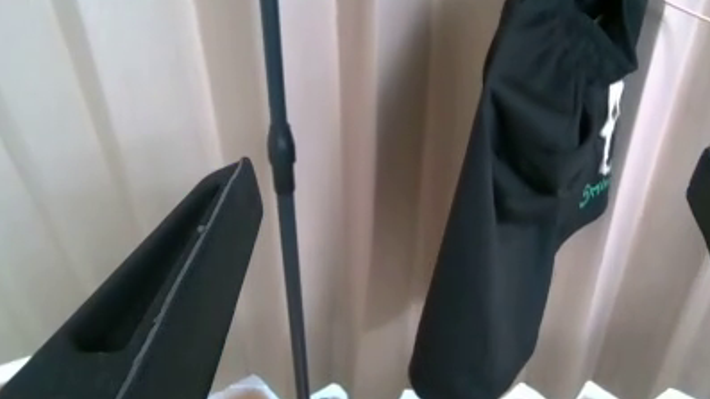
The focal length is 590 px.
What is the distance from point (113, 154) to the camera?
106.9 cm

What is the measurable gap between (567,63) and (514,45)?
0.080m

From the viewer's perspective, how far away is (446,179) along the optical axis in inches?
39.33

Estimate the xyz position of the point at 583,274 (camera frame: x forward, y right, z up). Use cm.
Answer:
(110.1, 44.9, -14.7)

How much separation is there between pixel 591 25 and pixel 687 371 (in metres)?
1.132

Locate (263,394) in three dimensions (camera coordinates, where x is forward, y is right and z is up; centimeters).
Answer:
(147.5, -21.8, -47.7)

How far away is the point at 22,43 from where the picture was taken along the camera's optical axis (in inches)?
38.69

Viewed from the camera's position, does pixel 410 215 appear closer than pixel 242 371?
Yes

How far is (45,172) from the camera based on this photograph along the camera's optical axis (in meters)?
1.141

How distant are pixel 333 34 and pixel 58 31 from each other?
1.394 feet

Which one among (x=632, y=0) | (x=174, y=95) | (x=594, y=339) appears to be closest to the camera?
(x=632, y=0)

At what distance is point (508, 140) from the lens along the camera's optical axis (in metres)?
0.531

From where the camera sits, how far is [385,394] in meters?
1.362

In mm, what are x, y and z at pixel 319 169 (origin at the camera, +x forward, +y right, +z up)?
(1012, -57, 52)

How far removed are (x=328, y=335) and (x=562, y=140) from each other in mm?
876

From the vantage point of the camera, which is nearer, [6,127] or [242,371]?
[6,127]

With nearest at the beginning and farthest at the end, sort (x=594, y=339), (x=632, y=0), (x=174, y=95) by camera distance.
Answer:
(x=632, y=0) < (x=174, y=95) < (x=594, y=339)

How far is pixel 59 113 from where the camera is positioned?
1053 mm

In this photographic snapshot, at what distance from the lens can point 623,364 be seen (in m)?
1.301

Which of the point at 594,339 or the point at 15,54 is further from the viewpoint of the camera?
the point at 594,339

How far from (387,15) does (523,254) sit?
38.7cm

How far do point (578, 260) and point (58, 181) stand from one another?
98.4cm

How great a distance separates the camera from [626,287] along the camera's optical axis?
3.912ft
